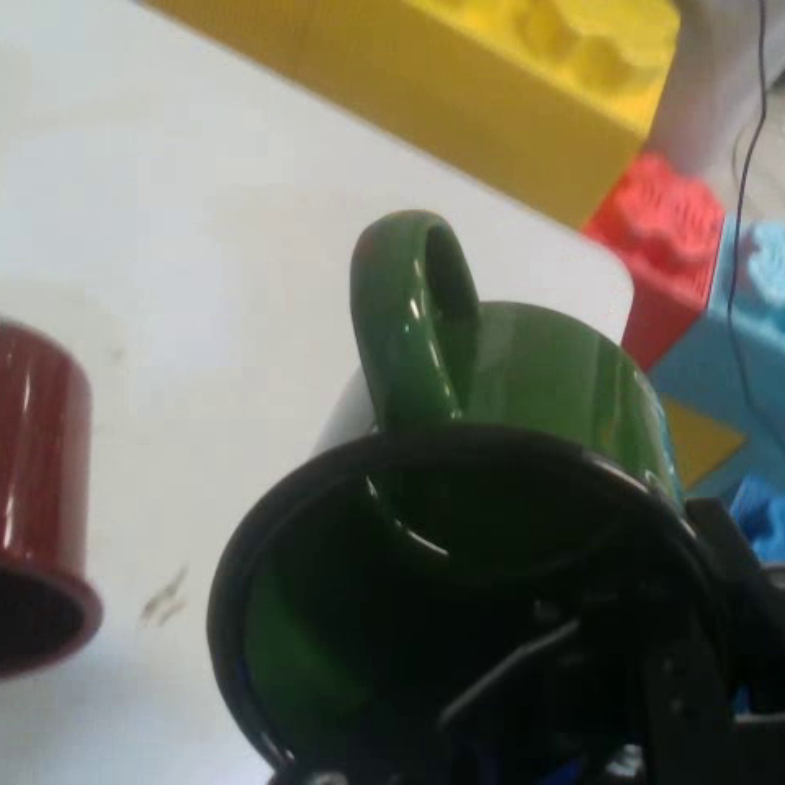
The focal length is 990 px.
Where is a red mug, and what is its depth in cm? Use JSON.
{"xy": [26, 489], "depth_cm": 27.1}
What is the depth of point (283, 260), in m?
0.493
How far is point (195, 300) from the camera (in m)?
0.460
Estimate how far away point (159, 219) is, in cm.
47.6
